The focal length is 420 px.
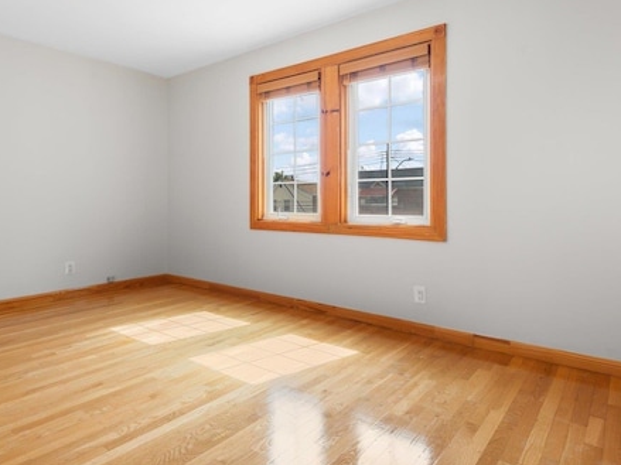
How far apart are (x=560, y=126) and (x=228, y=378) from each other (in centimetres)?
255

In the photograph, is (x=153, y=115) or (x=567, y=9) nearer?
(x=567, y=9)

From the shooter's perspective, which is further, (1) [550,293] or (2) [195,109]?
(2) [195,109]

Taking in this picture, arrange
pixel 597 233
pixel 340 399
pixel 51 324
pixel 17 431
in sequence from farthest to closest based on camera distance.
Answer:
pixel 51 324 > pixel 597 233 > pixel 340 399 > pixel 17 431

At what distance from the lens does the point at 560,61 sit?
2.73 meters

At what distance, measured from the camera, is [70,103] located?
13.3ft

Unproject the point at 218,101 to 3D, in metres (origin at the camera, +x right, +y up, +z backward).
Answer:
(-1.06, 1.50, -4.57)

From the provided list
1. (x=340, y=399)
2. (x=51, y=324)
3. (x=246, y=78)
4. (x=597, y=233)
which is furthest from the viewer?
(x=246, y=78)

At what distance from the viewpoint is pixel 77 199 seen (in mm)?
4192

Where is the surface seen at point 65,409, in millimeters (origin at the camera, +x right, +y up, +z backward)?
(-1196, -859, -1954)

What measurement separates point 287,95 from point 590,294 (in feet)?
9.49

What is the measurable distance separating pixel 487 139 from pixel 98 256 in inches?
156

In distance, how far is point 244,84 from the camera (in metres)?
4.36

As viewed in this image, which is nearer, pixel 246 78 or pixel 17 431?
pixel 17 431

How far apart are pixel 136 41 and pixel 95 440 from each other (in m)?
3.62

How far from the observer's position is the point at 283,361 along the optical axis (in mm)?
2734

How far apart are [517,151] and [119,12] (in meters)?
3.25

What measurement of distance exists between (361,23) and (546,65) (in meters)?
1.47

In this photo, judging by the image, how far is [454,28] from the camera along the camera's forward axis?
10.1ft

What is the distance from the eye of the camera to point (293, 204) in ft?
13.9

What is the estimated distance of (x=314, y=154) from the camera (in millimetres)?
4051

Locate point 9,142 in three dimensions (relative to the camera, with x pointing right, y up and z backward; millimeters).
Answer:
(-2889, 864, -3627)

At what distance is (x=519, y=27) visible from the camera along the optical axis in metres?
2.86
